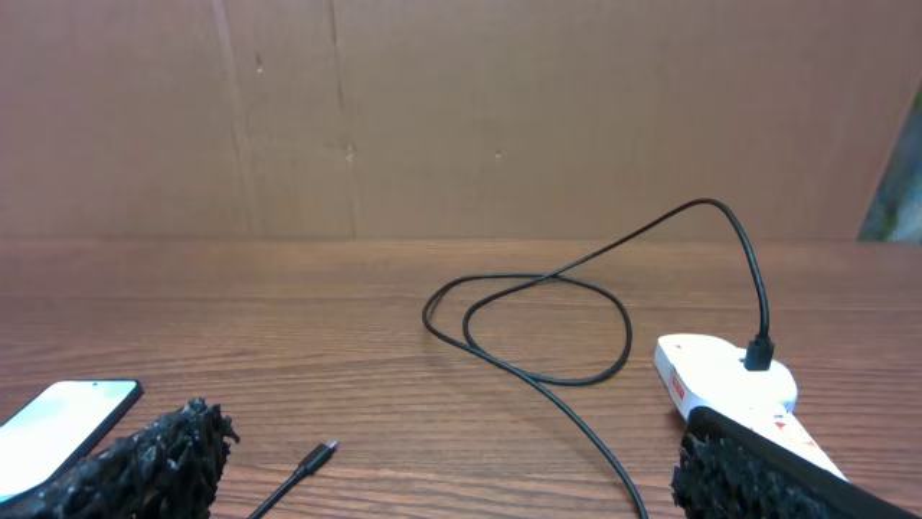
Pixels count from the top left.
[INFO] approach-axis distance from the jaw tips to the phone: 17.3 cm
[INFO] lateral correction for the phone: left
